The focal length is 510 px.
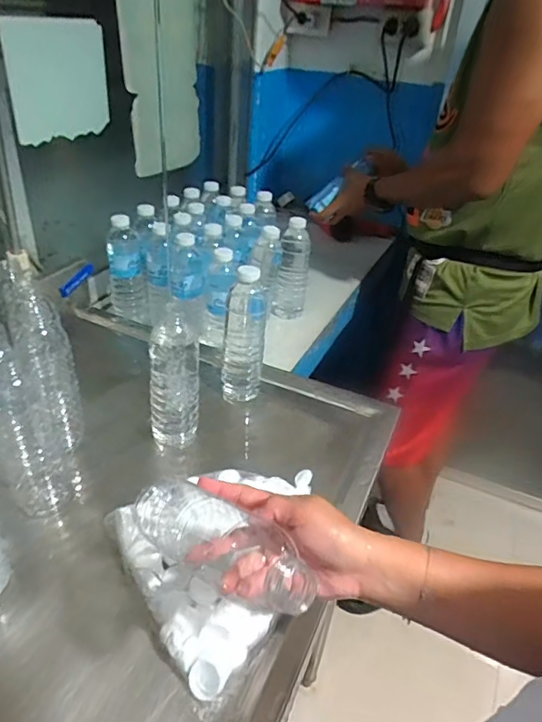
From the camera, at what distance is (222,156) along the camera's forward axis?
143.6cm

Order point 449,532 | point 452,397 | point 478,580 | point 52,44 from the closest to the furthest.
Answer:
point 478,580, point 52,44, point 452,397, point 449,532

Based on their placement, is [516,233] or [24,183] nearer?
[24,183]

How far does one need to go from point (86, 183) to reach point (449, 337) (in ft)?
2.453

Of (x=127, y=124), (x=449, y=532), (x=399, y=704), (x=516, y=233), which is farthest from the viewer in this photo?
(x=449, y=532)

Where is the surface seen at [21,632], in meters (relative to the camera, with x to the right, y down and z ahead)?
(-0.246, 0.267, 0.501)

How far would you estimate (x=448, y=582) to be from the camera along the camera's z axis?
39.4cm

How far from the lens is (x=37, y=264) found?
861 mm

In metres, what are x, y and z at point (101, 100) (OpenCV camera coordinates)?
(-0.297, -0.458, 0.896)

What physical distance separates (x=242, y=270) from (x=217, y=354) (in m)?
0.236

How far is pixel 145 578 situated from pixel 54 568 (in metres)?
0.128

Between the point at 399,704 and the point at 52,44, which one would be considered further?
the point at 399,704

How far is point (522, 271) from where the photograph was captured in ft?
3.237

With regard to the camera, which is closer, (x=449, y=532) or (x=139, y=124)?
(x=139, y=124)

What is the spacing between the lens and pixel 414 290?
3.435 feet

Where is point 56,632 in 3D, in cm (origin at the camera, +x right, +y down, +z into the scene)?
(-20.8, 26.4, 49.5)

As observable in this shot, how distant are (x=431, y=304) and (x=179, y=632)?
0.763 m

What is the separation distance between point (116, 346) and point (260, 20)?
0.946 metres

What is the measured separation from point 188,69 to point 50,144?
433 mm

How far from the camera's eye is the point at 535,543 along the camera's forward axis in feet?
5.566

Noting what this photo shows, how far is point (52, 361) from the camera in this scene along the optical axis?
0.609m

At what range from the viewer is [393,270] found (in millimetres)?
1132

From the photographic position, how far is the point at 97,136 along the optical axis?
35.93 inches
